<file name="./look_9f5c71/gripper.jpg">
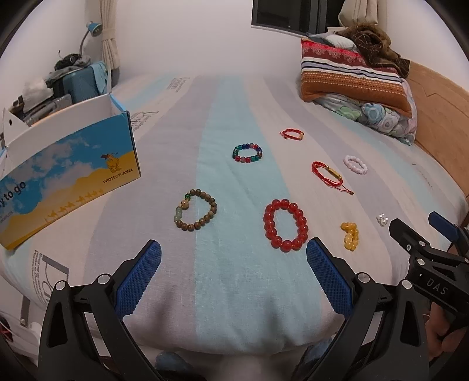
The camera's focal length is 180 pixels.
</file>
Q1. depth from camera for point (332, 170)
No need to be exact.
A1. about 323 mm

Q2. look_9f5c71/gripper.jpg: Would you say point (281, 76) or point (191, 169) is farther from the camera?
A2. point (281, 76)

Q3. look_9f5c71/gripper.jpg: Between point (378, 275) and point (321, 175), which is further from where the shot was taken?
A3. point (321, 175)

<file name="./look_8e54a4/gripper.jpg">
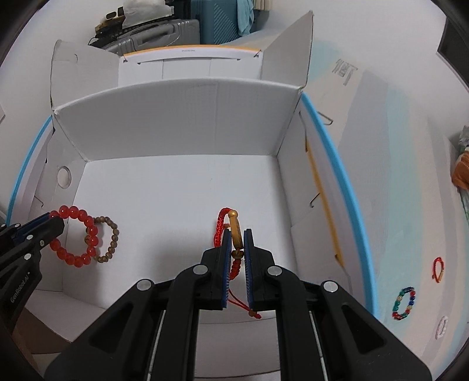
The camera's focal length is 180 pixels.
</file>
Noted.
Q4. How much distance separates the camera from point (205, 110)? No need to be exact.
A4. about 190 mm

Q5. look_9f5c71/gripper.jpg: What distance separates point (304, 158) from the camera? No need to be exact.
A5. about 356 mm

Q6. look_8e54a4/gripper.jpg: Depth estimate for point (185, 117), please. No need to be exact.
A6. about 196 mm

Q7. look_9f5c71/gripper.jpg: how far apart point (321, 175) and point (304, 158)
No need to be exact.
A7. about 64 mm

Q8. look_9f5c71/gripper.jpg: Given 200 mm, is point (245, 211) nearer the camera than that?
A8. no

